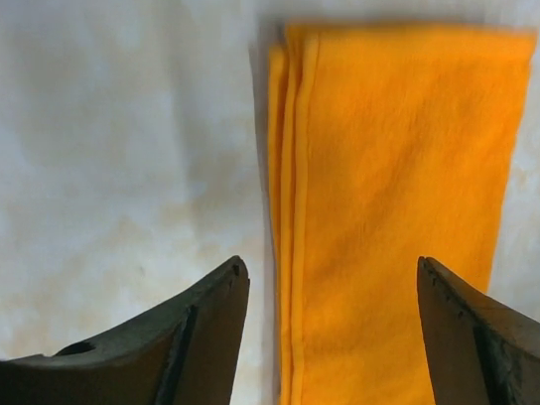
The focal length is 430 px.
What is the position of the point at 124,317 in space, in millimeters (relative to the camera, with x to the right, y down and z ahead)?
(-62, 50, 194)

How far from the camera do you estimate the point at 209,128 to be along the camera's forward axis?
0.601 ft

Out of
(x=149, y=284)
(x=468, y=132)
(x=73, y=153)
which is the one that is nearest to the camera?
(x=73, y=153)

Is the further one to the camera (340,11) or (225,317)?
(340,11)

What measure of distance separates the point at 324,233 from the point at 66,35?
0.13 meters

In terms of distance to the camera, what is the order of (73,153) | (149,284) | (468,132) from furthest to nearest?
(468,132) → (149,284) → (73,153)

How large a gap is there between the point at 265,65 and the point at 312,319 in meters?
0.12

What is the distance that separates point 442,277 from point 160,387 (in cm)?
7.9

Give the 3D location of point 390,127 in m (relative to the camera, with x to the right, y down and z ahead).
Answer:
(0.057, -0.035, 0.196)

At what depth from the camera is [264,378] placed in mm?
228

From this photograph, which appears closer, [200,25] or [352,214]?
[200,25]

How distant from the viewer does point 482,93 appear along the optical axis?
0.21 meters

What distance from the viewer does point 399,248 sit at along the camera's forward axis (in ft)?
0.71

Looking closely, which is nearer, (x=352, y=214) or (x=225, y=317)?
(x=225, y=317)

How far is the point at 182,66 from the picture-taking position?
17.3 centimetres

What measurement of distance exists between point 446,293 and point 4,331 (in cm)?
16.7

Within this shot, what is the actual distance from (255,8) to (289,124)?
0.156 ft

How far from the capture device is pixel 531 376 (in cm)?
5.9

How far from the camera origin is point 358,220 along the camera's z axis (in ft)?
0.67

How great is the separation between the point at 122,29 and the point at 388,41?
0.346 feet

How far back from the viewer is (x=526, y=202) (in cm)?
25.9

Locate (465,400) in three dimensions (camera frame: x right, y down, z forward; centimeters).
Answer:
(4.4, 4.5, 9.1)

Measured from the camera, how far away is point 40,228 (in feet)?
0.57
